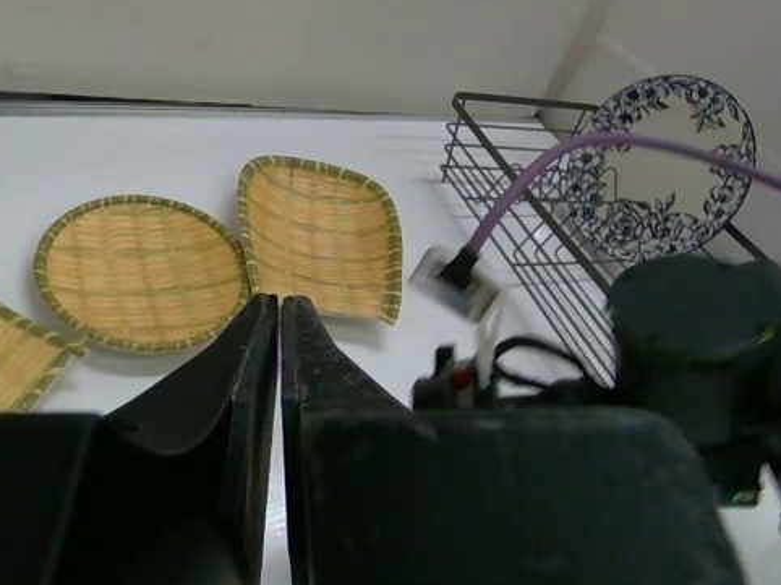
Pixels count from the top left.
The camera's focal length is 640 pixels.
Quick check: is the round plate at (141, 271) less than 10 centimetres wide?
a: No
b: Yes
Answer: a
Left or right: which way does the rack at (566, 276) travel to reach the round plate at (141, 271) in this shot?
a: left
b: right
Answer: a
